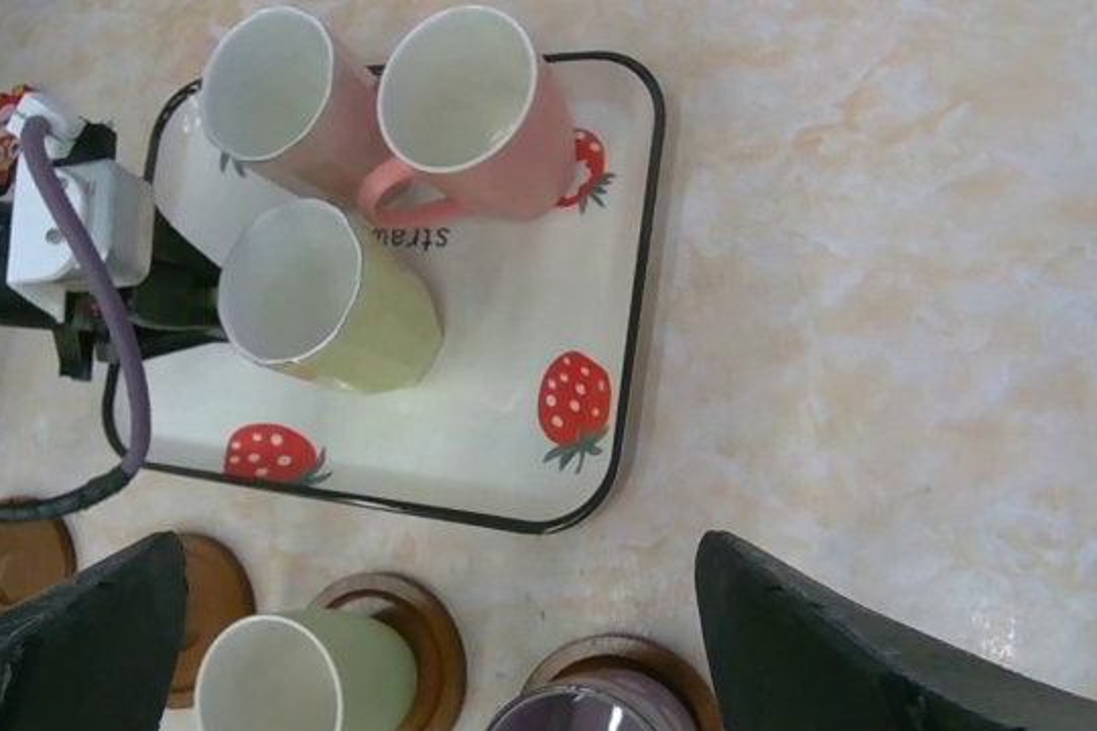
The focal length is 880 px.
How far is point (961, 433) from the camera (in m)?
0.41
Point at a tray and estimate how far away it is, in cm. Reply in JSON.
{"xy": [484, 447], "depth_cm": 49.5}
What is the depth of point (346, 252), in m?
0.42
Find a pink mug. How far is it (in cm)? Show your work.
Location: (472, 98)
Edge pixels: (378, 116), (569, 116)
Apparent span = 569 - 378 = 191 px
True span ≈ 9.4 cm
Depth = focal length × true span / apparent span = 880 × 9.4 / 191 = 43.3 cm
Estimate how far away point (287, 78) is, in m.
0.46
